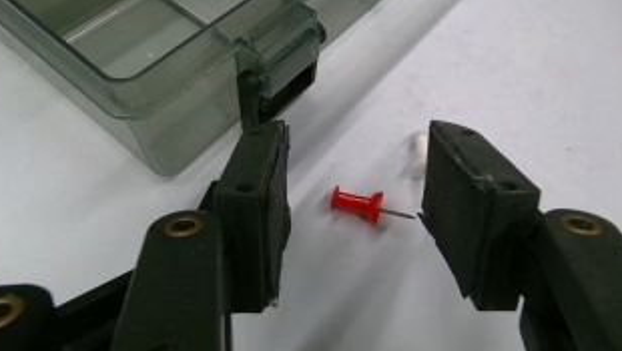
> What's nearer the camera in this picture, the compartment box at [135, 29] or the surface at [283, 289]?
That would be the surface at [283, 289].
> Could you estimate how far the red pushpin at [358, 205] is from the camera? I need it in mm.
It's roughly 113 mm from the lens.
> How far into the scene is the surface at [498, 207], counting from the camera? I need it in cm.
It's 6.8 cm away.
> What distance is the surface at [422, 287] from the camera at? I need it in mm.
Its depth is about 109 mm.
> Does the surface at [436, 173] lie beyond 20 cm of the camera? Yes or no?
no
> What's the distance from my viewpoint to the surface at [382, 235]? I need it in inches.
The camera is 4.5 in from the surface at [382, 235].
